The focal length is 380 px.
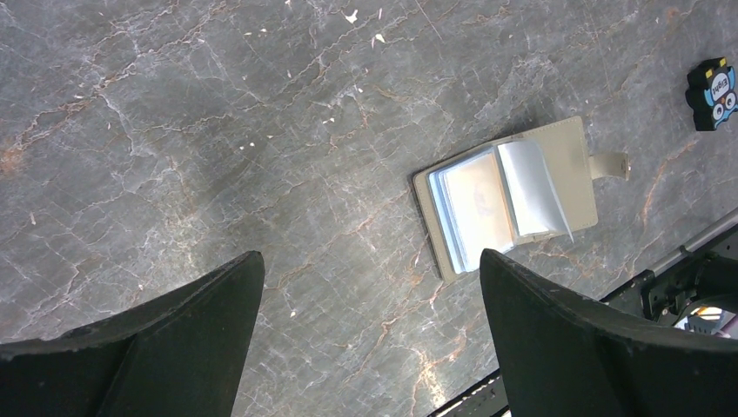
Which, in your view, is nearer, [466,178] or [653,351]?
[653,351]

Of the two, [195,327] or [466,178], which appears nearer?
[195,327]

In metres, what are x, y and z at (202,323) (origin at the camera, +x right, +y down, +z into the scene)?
(-0.044, 0.029, 0.095)

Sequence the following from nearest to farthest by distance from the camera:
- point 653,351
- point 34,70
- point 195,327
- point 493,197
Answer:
1. point 653,351
2. point 195,327
3. point 34,70
4. point 493,197

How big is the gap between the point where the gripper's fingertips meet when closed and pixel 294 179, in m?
0.146

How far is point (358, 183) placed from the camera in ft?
0.971

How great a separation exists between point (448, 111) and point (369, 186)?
9.3cm

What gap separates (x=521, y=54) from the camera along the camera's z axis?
13.04 inches

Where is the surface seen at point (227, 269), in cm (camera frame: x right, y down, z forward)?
(-4.6, 1.9, 11.7)

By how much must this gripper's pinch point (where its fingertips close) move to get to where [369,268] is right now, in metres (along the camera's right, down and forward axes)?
(-0.003, 0.030, 0.161)

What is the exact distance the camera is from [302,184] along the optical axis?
0.919ft

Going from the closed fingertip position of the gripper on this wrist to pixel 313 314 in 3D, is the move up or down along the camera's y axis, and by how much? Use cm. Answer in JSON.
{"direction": "down", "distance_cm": 6.5}

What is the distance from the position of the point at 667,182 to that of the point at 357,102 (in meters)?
0.385

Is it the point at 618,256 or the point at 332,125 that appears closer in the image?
the point at 332,125

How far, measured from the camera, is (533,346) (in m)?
0.098

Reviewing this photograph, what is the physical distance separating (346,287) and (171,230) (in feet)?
0.446

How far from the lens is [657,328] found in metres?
0.073

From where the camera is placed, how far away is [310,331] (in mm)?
300

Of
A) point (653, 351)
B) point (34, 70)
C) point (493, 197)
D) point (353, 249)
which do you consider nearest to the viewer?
point (653, 351)

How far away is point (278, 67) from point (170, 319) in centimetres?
21.9

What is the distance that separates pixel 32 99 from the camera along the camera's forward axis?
0.710 ft

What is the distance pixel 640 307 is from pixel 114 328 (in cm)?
53.7

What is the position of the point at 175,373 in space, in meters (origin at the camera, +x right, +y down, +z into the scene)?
(-0.044, 0.036, 0.082)

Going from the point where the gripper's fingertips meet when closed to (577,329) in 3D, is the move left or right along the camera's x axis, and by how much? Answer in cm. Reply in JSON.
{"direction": "right", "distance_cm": 4.4}

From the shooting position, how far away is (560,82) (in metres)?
0.352

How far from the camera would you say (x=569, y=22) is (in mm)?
345

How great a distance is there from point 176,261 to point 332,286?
0.375 feet
